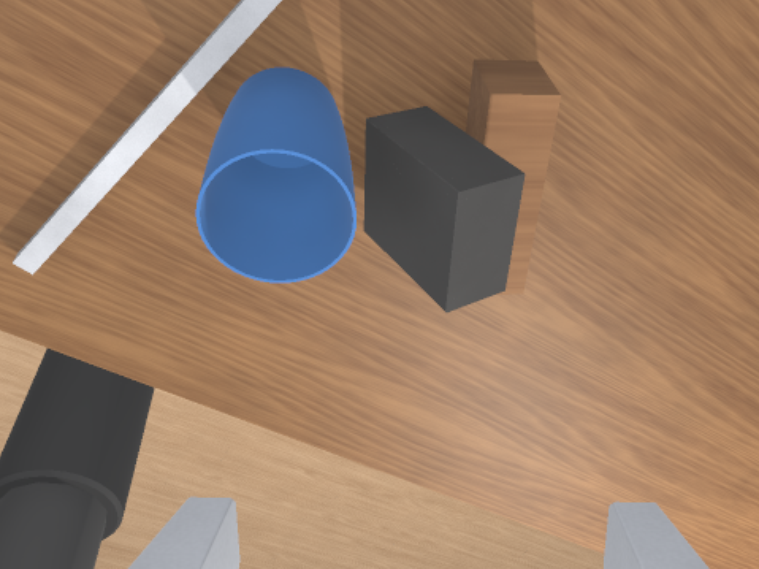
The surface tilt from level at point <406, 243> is 64 degrees.
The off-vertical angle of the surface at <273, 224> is 2 degrees.
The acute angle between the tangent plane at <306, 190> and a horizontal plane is 86 degrees.
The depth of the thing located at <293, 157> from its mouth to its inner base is 9.1 cm.
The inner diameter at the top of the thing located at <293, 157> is 6.0 cm.
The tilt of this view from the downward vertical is 38 degrees.
